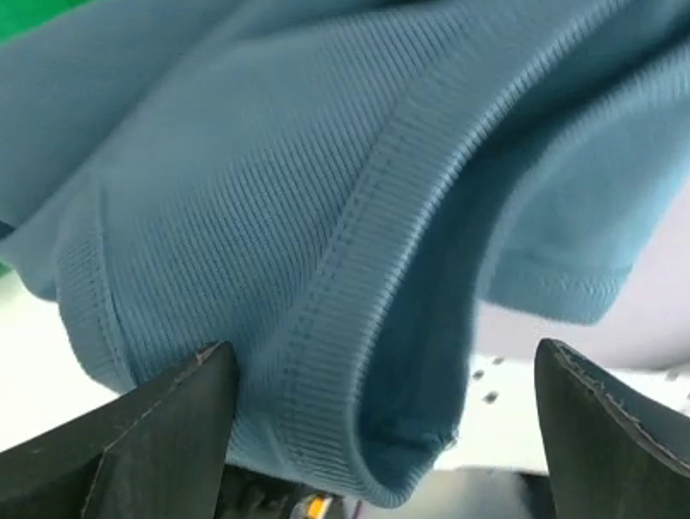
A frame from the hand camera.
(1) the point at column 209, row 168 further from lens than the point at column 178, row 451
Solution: yes
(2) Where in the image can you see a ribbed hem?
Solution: column 370, row 324
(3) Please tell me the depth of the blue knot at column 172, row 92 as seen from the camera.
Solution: This image doesn't seem to have a blue knot in it.
